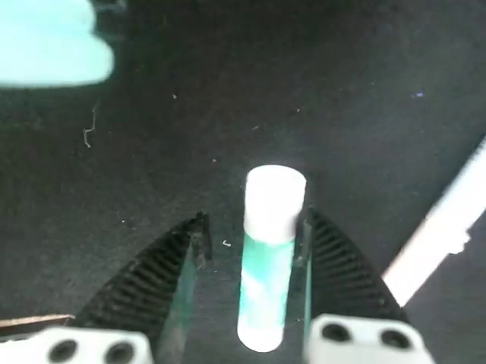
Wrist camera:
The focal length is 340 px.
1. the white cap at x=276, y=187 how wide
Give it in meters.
0.021 meters
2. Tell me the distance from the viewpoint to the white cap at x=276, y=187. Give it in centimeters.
12.5 centimeters
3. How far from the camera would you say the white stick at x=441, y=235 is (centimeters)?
14.1 centimeters
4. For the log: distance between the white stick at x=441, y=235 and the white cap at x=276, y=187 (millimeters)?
74 millimeters
